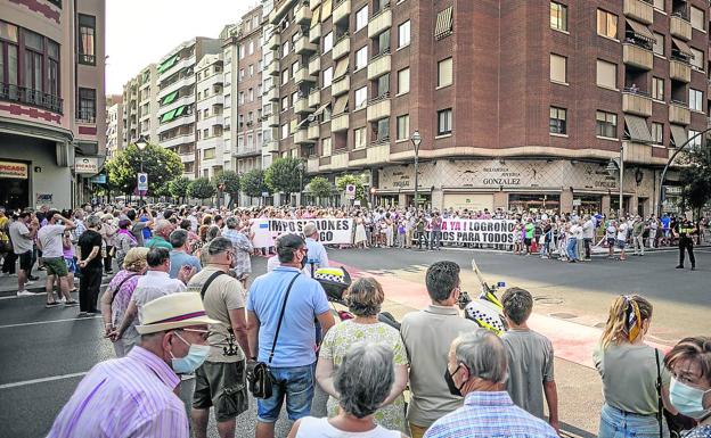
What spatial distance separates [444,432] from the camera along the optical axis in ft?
7.02

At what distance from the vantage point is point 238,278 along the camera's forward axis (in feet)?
30.6

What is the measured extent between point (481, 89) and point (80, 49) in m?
23.9

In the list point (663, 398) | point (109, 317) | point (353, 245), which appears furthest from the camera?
point (353, 245)

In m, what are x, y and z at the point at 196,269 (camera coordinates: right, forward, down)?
(-1.96, 6.41, 0.62)

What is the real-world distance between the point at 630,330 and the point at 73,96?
2498 centimetres

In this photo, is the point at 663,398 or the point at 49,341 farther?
the point at 49,341

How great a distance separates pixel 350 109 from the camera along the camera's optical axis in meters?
43.8

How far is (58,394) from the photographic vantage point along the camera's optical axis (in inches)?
230

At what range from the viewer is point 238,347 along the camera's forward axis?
4.50 metres

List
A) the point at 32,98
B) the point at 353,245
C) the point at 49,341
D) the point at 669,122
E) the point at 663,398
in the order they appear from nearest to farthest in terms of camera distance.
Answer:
1. the point at 663,398
2. the point at 49,341
3. the point at 32,98
4. the point at 353,245
5. the point at 669,122

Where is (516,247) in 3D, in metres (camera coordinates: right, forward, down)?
(7.37, 23.78, 1.30)

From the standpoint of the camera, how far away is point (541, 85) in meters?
32.5

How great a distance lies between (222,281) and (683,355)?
3.39 meters

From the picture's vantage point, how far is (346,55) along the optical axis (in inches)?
1764

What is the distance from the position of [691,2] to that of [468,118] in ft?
83.2

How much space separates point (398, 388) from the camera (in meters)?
3.19

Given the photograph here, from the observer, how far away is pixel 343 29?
155ft

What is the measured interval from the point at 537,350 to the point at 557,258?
19253 millimetres

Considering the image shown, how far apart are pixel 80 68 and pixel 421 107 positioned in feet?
67.8

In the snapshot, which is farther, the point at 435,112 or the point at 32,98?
the point at 435,112

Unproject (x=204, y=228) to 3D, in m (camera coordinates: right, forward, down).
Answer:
(-2.97, 10.22, 0.18)

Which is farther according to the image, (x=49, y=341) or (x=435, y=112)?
(x=435, y=112)
